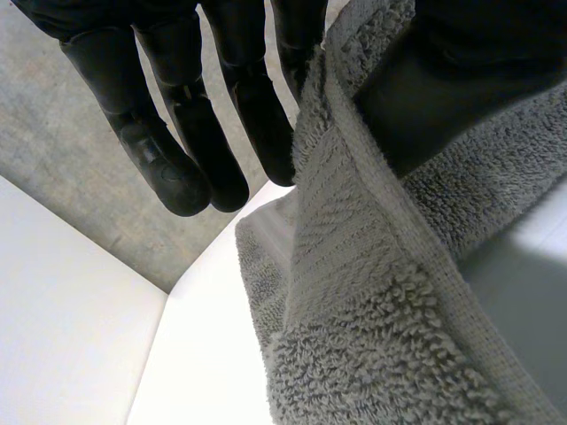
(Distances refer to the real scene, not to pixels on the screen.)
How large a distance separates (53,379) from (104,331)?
10.4cm

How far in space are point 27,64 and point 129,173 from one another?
22.6 centimetres

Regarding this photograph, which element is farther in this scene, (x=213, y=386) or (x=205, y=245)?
(x=205, y=245)

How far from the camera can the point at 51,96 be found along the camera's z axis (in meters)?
0.568

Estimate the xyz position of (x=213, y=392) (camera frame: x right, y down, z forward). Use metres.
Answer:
(-0.057, 0.145, 0.282)

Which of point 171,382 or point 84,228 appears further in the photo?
point 84,228

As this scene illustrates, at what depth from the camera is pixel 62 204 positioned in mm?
612

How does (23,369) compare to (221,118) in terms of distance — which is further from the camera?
(221,118)

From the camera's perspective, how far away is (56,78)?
563 millimetres

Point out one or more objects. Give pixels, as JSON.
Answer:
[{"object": "towel", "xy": [372, 292]}]

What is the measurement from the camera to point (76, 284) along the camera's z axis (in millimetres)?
509

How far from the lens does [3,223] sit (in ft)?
1.631

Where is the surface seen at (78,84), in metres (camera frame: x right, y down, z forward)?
(-0.340, -0.217, 0.570)

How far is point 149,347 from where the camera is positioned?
0.508 meters

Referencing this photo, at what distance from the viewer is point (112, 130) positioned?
595 mm

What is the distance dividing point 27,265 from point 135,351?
7.43 inches

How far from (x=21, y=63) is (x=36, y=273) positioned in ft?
1.119

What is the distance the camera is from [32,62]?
21.72 inches
